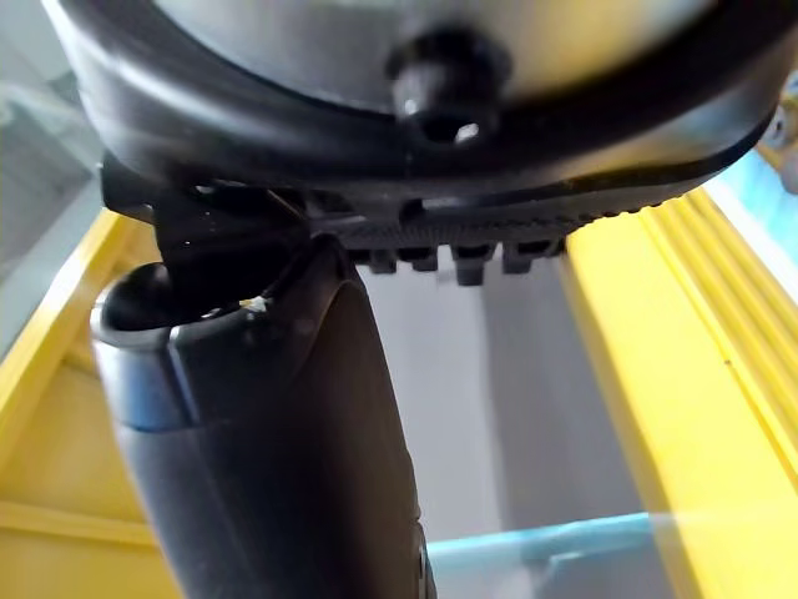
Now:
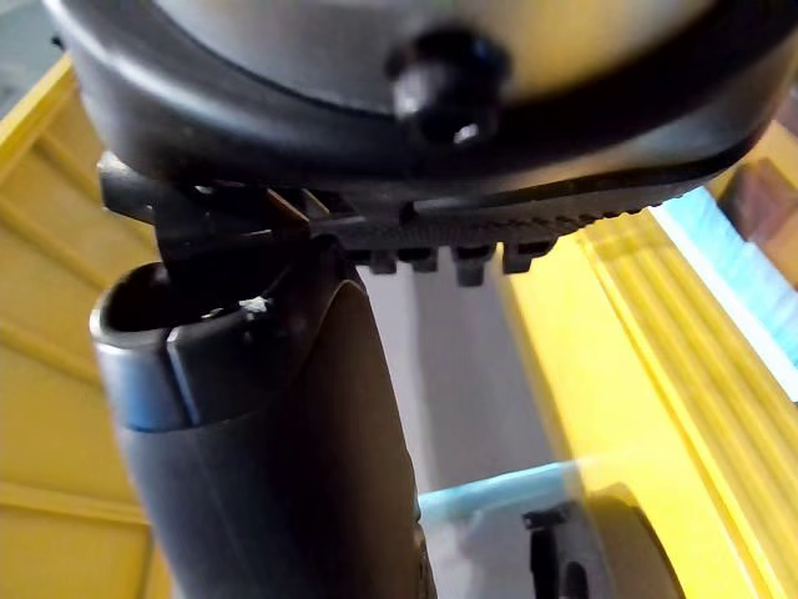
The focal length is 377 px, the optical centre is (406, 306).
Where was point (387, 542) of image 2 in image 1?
on the gripper
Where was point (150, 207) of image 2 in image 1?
on the gripper
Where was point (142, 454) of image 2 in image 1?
on the gripper
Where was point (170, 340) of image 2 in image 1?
on the gripper
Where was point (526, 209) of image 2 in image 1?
on the gripper
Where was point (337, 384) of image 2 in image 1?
on the gripper
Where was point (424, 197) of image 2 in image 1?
on the gripper
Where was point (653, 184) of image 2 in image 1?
on the gripper
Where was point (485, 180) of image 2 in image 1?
on the gripper
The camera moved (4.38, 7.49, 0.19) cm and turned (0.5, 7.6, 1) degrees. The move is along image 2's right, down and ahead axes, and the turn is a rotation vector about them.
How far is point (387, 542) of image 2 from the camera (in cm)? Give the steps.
Same point in image 1: it moves with the camera, so can't triangulate
Depth by eye ≈ 7.6 cm
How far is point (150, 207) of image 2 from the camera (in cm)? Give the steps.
Same point in image 1: it moves with the camera, so can't triangulate
Depth by eye ≈ 6.9 cm
